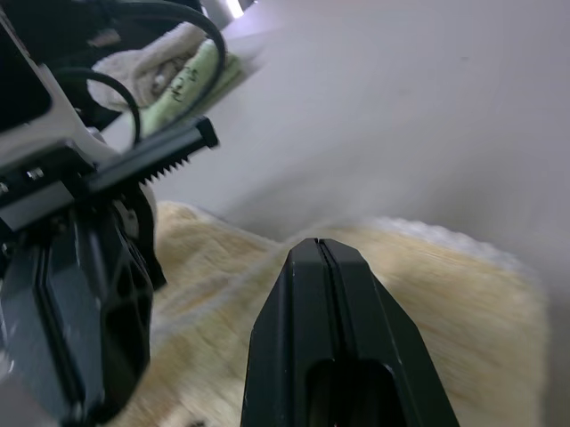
- range to the spot at pixel (256, 359): 0.061 m
- range to the spot at pixel (52, 214): 0.112 m
- range to the spot at pixel (109, 308): 0.084 m
- range to the spot at pixel (74, 247): 0.098 m
- range to the spot at pixel (76, 170): 0.118 m
- range to the spot at pixel (179, 31): 0.468 m
